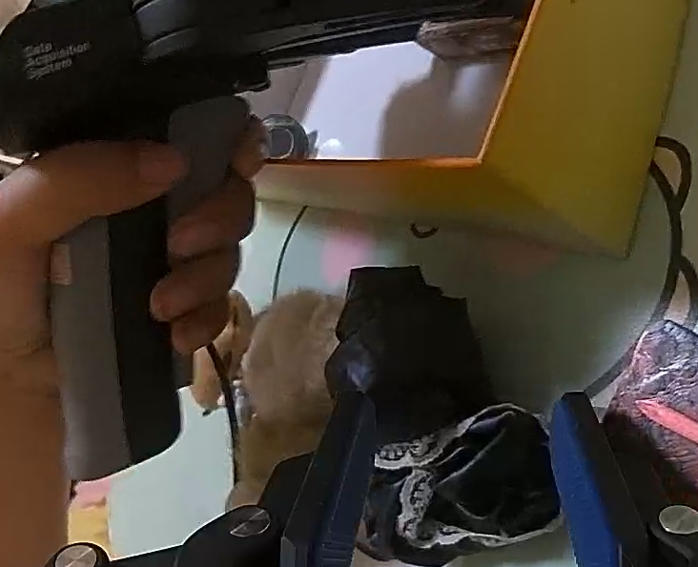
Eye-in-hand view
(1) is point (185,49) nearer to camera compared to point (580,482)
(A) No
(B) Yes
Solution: A
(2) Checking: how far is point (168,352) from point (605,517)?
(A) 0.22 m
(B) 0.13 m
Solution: B
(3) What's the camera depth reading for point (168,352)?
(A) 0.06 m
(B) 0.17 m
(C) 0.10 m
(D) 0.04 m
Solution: B
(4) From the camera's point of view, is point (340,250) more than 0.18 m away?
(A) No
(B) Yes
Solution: B
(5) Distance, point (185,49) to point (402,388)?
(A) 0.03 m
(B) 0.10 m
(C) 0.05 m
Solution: B
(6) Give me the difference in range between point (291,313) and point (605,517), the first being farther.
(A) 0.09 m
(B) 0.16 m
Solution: B
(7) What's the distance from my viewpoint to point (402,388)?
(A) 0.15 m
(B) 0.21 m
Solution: A
